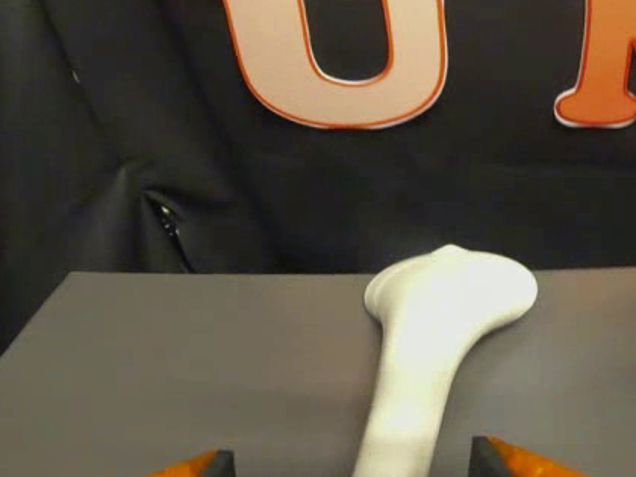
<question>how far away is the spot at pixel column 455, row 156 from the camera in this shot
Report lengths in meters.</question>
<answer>0.712</answer>
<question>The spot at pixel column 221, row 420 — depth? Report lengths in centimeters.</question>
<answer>27.4</answer>
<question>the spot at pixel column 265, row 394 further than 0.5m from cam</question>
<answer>Nope.</answer>
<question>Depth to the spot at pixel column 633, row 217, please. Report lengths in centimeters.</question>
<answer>65.3</answer>
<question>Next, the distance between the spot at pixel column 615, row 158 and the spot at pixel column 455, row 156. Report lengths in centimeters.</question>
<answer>24.2</answer>
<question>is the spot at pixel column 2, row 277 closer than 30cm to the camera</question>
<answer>Nope.</answer>
